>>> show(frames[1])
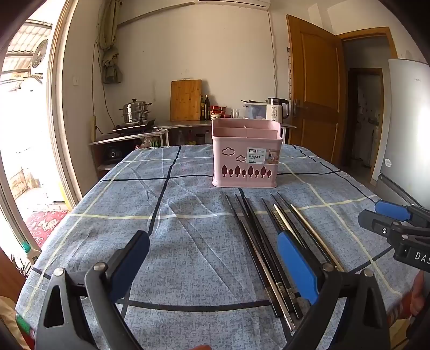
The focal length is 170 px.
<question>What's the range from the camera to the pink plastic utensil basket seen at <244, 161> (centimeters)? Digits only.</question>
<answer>32.9</answer>
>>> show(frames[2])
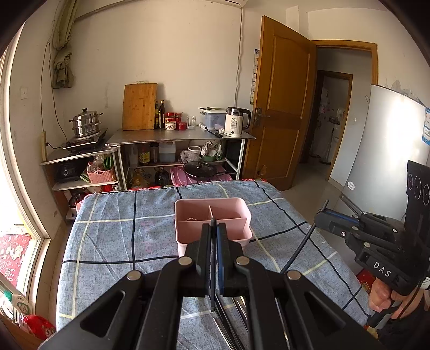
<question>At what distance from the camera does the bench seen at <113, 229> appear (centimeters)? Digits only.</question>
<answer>40.2</answer>
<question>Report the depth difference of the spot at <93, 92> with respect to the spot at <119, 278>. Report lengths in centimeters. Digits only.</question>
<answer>75.7</answer>
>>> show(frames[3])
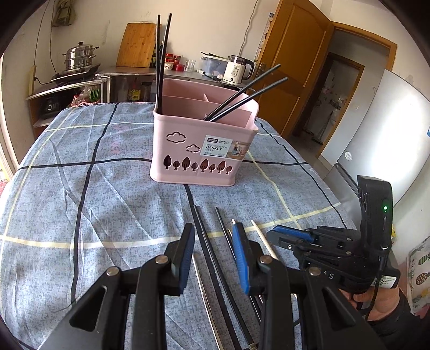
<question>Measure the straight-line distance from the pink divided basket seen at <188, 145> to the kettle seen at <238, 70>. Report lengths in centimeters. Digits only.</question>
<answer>112.9</answer>
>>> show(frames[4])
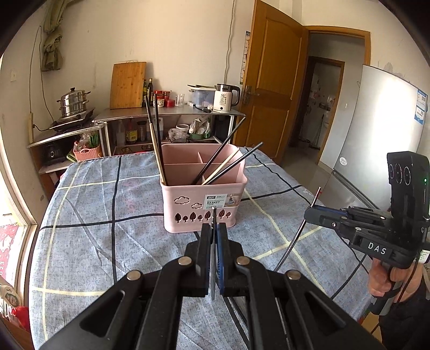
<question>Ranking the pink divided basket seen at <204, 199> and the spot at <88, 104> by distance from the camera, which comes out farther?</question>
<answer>spot at <88, 104></answer>
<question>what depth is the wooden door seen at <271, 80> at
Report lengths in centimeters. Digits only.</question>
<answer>127.9</answer>
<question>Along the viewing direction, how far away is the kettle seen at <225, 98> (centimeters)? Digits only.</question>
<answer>114.9</answer>
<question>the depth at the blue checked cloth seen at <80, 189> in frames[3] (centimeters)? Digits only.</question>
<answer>18.7</answer>
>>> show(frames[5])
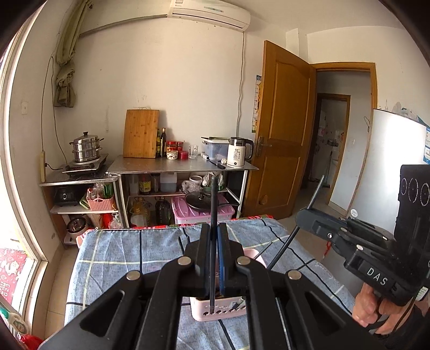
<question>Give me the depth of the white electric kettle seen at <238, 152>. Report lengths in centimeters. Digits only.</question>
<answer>125.7</answer>
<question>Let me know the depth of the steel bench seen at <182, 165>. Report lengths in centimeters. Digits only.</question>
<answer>128.6</answer>
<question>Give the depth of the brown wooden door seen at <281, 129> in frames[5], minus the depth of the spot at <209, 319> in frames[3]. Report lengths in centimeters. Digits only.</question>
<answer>129.8</answer>
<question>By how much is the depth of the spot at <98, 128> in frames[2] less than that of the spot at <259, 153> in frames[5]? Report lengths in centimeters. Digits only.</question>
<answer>39.7</answer>
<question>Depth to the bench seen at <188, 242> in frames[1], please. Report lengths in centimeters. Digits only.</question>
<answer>21.1</answer>
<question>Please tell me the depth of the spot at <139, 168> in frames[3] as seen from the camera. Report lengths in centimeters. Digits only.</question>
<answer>25.1</answer>
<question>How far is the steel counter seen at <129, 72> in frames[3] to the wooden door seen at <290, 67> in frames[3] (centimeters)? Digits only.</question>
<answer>136.8</answer>
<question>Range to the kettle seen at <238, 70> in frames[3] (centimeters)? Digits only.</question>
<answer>99.3</answer>
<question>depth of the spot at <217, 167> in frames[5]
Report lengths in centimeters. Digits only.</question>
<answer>129.1</answer>
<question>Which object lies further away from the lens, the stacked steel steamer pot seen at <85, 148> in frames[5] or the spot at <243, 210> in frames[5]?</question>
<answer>spot at <243, 210> in frames[5]</answer>
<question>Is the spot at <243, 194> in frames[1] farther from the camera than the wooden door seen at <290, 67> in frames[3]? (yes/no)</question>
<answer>No</answer>
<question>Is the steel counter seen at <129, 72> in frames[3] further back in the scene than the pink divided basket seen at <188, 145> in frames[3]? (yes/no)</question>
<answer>Yes</answer>
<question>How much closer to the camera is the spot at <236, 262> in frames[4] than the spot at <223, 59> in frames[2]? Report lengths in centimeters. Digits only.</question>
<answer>121.0</answer>
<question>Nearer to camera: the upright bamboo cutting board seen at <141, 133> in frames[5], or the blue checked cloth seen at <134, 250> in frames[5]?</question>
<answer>blue checked cloth</answer>
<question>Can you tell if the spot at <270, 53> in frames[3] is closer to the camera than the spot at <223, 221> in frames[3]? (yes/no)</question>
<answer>No</answer>
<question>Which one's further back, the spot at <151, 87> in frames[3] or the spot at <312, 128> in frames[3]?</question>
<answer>spot at <312, 128> in frames[3]</answer>
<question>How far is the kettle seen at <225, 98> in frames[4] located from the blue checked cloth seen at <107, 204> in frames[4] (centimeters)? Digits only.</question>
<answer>114.4</answer>
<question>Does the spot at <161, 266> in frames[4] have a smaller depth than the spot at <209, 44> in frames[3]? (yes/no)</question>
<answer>Yes</answer>
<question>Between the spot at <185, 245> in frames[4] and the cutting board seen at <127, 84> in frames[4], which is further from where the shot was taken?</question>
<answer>cutting board seen at <127, 84> in frames[4]</answer>
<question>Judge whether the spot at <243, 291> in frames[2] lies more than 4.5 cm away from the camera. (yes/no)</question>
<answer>Yes</answer>
